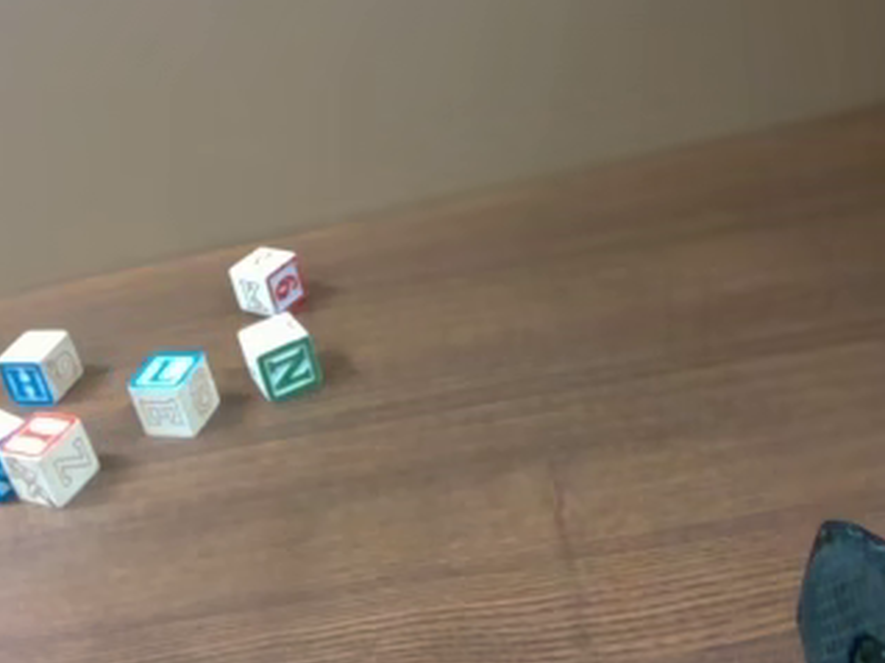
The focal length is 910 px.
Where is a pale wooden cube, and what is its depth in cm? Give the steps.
Pixel: (51, 458)
Opposite edges: (28, 419), (68, 499)
Size in the image = √((68 − 28)² + (499 − 419)²) = 89 px
True size ≈ 4.2 cm
Depth = focal length × true size / size in the image = 910 × 4.2 / 89 = 42.9 cm
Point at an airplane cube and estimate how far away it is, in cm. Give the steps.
Pixel: (37, 363)
Opposite edges: (5, 379), (76, 355)
Size in the image = √((76 − 5)² + (379 − 355)²) = 75 px
True size ≈ 3.9 cm
Depth = focal length × true size / size in the image = 910 × 3.9 / 75 = 47.3 cm
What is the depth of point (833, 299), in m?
0.432
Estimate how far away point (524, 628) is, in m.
0.304
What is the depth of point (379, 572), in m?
0.340
